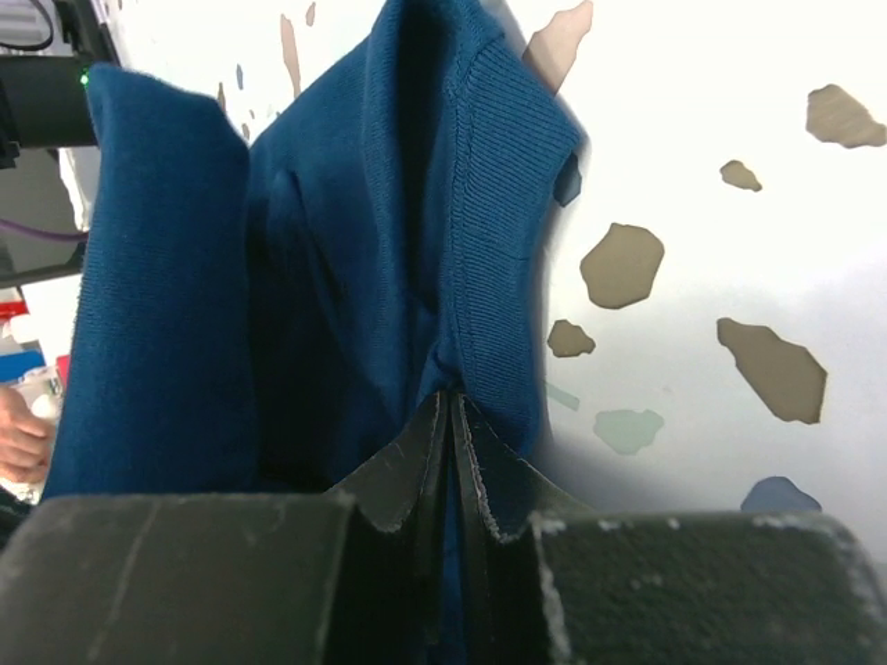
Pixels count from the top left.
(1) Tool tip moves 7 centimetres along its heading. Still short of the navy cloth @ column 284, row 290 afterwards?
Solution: no
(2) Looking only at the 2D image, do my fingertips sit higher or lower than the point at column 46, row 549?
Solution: higher
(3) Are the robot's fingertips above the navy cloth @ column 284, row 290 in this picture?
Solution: no
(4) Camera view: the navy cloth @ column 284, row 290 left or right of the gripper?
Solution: left
